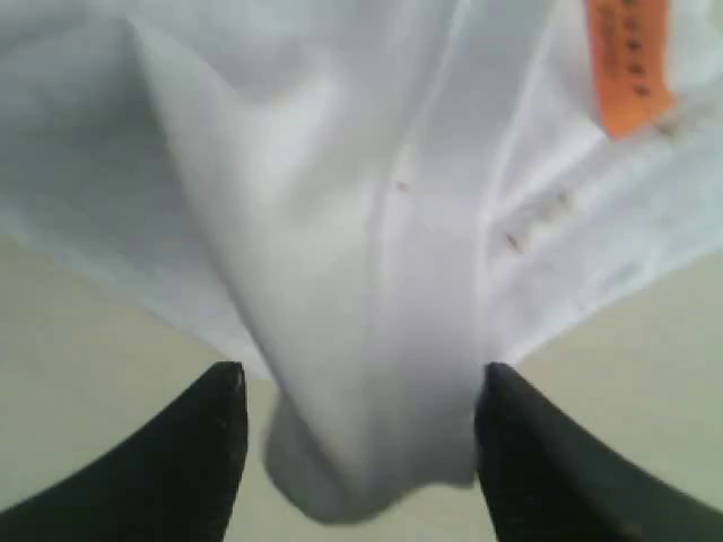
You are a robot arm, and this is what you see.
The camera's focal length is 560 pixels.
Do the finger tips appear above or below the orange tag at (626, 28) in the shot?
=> below
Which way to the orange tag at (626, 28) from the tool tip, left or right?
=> right
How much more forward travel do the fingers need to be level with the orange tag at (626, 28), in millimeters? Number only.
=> 57
